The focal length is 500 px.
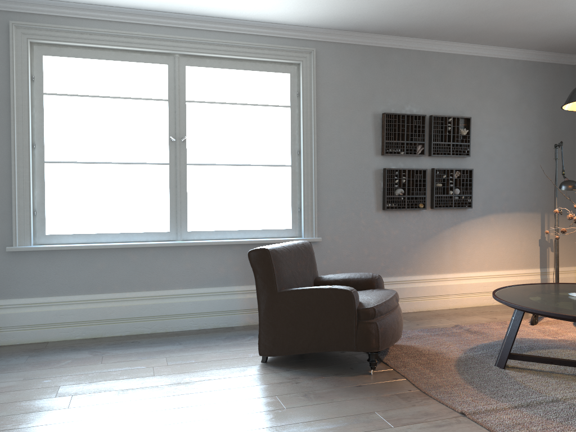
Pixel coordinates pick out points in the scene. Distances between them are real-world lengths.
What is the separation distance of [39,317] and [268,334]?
6.49 feet

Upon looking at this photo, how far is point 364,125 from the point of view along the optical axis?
4.90m

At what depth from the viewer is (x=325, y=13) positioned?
4.32m

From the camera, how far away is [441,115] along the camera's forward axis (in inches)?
203

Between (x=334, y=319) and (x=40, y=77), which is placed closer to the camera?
(x=334, y=319)

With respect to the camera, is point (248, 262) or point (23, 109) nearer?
point (23, 109)

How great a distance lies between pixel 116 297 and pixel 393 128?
3.01 meters

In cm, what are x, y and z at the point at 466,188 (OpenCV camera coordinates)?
(186, -26, 520)

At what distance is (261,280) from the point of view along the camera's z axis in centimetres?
337

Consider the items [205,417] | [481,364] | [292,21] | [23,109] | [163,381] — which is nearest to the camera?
[205,417]

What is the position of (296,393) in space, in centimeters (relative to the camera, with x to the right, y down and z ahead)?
(5, 103, 285)

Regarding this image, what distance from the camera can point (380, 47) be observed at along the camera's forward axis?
4.94m

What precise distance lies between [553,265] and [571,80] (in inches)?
82.8

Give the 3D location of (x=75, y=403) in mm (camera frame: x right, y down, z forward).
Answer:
(-1163, 1045, 2732)

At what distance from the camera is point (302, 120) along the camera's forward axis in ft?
15.4

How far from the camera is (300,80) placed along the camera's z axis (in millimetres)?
4731

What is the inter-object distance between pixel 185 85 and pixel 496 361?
10.8 ft

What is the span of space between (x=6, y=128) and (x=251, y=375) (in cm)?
275

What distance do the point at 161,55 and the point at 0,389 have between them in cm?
286

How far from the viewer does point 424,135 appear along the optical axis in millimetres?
5030

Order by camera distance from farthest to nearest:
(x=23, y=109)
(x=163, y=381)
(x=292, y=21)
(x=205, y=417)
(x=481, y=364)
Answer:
(x=292, y=21) → (x=23, y=109) → (x=481, y=364) → (x=163, y=381) → (x=205, y=417)

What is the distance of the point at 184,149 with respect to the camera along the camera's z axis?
4.42 metres
